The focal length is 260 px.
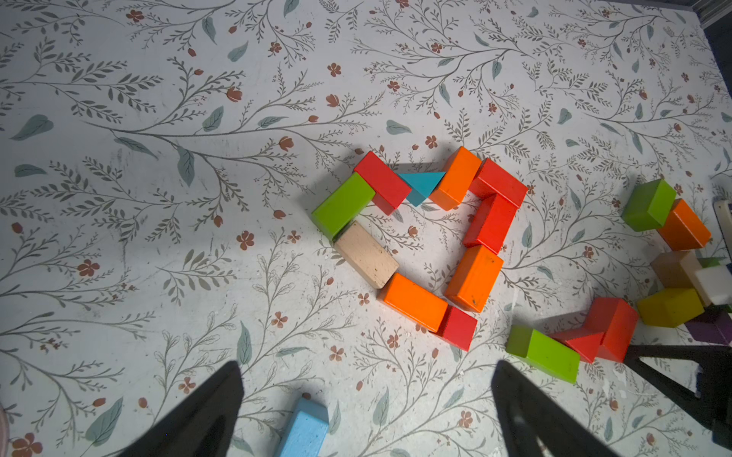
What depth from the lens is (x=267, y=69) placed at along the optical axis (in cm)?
29.0

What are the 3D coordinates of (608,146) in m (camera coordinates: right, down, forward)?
(0.356, -0.112, 0.376)

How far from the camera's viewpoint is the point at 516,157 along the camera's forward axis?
0.34 metres

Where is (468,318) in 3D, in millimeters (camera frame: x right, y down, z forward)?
(99, 82, 249)

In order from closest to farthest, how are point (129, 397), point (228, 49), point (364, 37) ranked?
point (129, 397)
point (228, 49)
point (364, 37)

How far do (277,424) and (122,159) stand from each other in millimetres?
271

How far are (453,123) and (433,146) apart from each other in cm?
4.4

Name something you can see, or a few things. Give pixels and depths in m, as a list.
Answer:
- red cube (459,328): 0.245 m
- teal wedge (420,186): 0.271 m

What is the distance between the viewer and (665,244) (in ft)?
1.18

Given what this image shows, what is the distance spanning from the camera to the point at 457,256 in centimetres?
29.2

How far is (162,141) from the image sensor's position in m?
0.25

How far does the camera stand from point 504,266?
30.2 centimetres

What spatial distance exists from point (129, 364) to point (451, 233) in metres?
0.32

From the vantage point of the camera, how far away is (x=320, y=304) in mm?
252

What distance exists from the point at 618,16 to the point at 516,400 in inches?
25.87

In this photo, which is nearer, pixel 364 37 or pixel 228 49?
pixel 228 49

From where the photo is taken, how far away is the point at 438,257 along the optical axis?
28.7cm

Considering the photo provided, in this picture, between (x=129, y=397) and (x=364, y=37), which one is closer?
(x=129, y=397)
